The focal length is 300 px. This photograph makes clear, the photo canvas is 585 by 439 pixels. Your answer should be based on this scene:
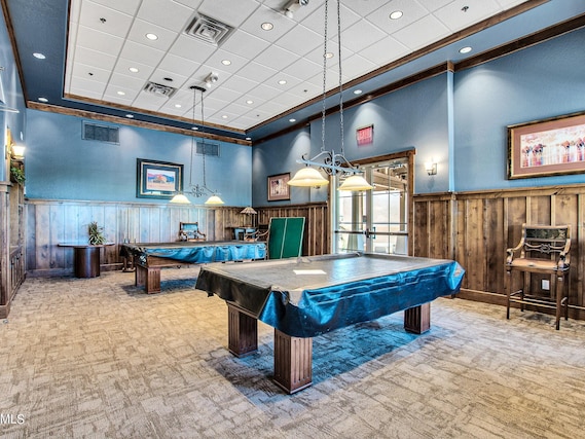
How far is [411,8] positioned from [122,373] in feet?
16.7

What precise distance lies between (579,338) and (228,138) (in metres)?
8.89

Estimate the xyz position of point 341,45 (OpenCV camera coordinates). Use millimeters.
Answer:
(738, -2629, 4607)

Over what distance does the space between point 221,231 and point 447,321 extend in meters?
6.99

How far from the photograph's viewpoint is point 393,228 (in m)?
6.04

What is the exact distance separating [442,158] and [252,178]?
623cm

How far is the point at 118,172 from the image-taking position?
7.65m

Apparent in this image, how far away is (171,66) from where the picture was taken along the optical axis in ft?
17.0

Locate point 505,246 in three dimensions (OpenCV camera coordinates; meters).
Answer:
(3.13, 0.39, 4.60)

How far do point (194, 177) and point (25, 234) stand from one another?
4.21 meters

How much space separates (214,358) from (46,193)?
6.59m

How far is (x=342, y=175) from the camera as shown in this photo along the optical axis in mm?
7278

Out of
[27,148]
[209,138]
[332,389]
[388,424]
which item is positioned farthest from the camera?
[209,138]

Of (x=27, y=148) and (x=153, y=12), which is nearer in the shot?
(x=153, y=12)

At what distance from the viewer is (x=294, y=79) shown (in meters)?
5.83

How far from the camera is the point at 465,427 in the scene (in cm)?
187

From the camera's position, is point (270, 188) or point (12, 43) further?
point (270, 188)

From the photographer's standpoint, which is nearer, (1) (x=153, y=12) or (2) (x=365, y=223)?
(1) (x=153, y=12)

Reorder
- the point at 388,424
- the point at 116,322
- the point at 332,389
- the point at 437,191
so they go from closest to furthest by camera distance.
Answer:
the point at 388,424, the point at 332,389, the point at 116,322, the point at 437,191

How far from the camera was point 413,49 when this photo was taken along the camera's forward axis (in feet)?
15.9

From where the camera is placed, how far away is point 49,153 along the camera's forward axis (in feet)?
22.1

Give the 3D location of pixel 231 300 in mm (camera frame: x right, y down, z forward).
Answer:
(-502, 667, 2463)

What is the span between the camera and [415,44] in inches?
185
